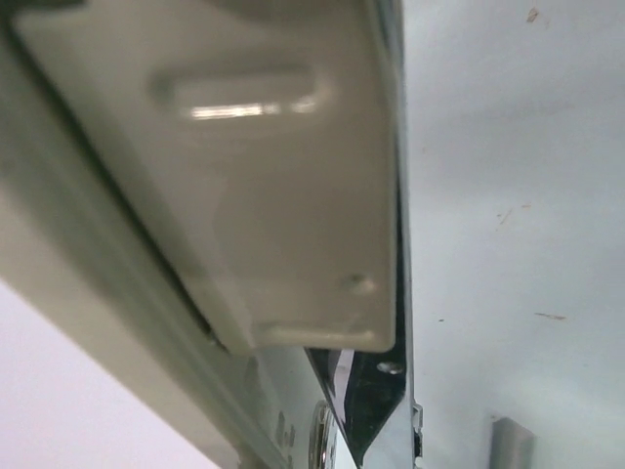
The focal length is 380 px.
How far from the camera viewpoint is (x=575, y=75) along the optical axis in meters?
0.109

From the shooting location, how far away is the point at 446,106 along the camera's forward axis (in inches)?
6.15

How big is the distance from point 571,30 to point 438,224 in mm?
90

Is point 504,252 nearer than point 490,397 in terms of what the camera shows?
Yes

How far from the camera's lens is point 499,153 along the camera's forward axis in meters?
0.139

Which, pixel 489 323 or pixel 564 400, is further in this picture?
pixel 489 323

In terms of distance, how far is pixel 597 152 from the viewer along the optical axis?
10.8 cm

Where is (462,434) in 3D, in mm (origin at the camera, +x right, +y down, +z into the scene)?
(78, 105, 203)

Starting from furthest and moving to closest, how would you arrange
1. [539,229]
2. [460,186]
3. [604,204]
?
[460,186] > [539,229] > [604,204]

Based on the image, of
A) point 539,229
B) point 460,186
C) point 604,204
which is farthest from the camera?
point 460,186

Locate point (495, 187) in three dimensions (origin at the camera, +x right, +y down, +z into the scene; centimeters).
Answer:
(6.8, -1.9, 14.4)

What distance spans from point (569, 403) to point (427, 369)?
0.287 ft

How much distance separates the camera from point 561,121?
11.5cm

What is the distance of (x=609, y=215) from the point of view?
10.9cm

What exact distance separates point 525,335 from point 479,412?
0.060 metres

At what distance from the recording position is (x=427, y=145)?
17.3 centimetres

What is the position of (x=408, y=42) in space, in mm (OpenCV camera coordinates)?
(41, -86, 167)

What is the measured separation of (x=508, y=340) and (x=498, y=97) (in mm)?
96

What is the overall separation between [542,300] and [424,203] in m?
0.069

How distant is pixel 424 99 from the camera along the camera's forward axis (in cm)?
16.7

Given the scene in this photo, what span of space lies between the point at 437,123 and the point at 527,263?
68 millimetres

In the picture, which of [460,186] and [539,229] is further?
[460,186]

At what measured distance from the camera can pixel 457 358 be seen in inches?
7.48
